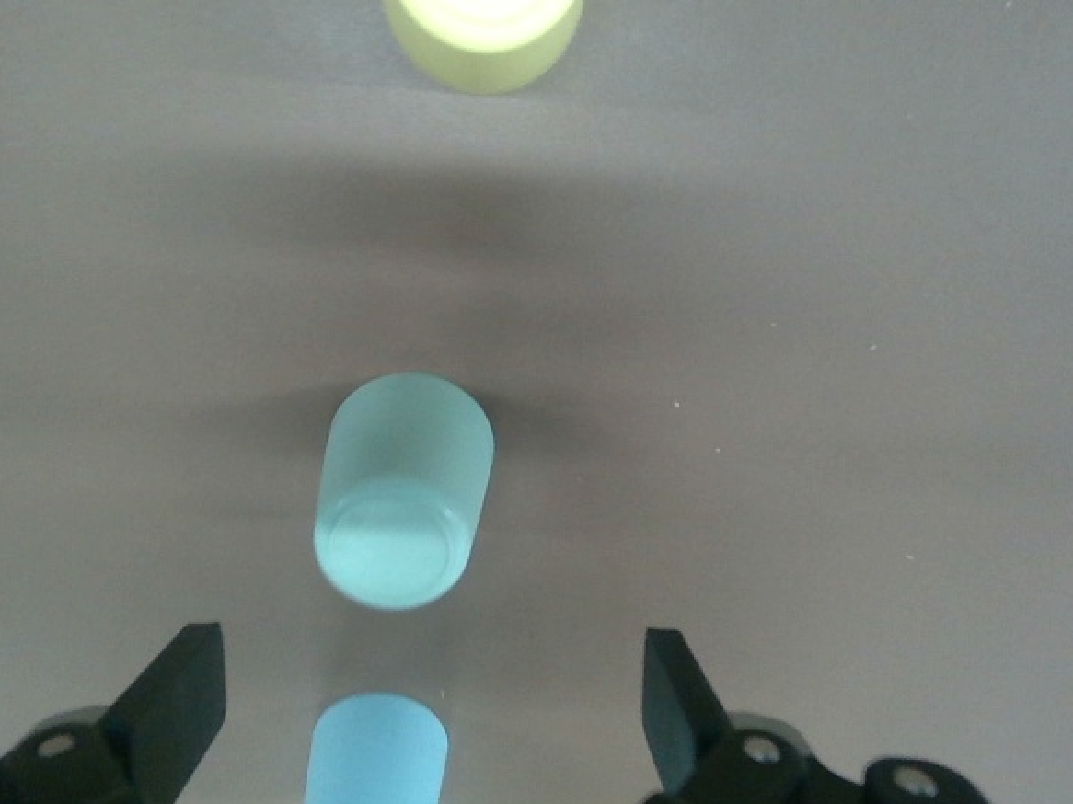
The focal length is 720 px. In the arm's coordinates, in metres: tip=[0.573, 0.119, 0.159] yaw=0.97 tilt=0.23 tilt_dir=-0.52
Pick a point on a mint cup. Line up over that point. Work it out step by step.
Mint cup: at (407, 451)
Spot straight below the gripper: (452, 427)
Gap right in the picture ≈ -0.016 m
Gap up in the picture ≈ 0.000 m
Picture right, in the arm's axes = (cos(yaw), sin(yaw)) = (cos(0.97), sin(0.97)) = (0.565, 0.825)
Picture up, in the arm's axes = (-sin(yaw), cos(yaw)) = (-0.825, 0.565)
Move = gap right × picture right + gap up × picture up = -0.016 × (0.565, 0.825) + 0.000 × (-0.825, 0.565) = (-0.009, -0.013) m
Target = tip + move = (0.573, 0.119) + (-0.009, -0.013) = (0.564, 0.106) m
Distance to move = √((-0.009)² + (-0.013)²) = 0.016 m
Lined up before moving (within 0.02 m)? 0.016 < 0.02, so yes
